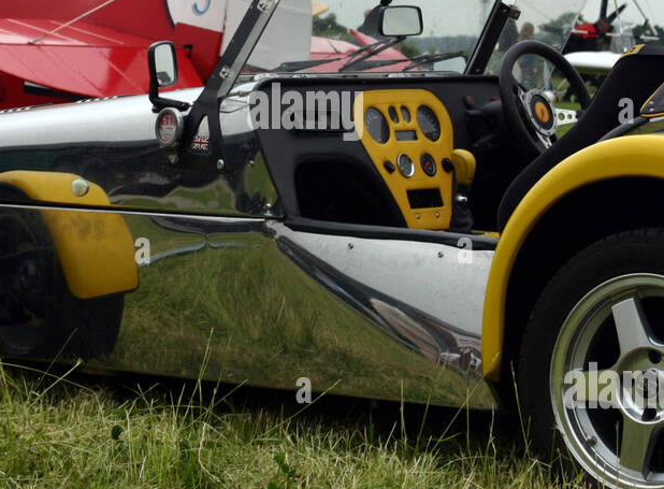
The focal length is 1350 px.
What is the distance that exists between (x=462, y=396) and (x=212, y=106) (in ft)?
4.06

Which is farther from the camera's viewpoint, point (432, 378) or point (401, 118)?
point (401, 118)

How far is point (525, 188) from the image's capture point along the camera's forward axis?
12.3ft

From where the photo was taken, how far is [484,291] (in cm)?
355

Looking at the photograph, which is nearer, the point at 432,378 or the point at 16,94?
the point at 432,378

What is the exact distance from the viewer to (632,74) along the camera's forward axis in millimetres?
3519

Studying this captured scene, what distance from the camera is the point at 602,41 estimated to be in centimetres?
2083

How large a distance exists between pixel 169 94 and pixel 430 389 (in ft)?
4.56

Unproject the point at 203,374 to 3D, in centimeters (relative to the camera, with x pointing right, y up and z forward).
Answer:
(-39, -39, 414)

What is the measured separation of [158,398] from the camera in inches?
176

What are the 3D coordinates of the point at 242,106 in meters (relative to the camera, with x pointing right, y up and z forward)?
(-0.27, 0.42, 4.13)

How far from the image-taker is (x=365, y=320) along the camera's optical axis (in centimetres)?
375

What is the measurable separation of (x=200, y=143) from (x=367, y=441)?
104 cm

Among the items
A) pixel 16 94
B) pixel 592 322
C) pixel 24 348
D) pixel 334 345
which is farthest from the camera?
pixel 16 94

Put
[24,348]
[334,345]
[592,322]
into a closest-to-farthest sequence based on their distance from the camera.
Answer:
[592,322] → [334,345] → [24,348]

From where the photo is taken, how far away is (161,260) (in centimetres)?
421

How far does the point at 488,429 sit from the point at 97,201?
1425mm

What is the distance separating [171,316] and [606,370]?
151cm

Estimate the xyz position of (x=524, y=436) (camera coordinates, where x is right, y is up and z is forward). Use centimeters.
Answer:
(48, -48, 342)

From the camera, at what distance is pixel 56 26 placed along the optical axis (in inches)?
416

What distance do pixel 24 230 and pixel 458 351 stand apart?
1.69 metres

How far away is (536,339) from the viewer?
10.9 ft

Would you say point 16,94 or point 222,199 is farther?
point 16,94
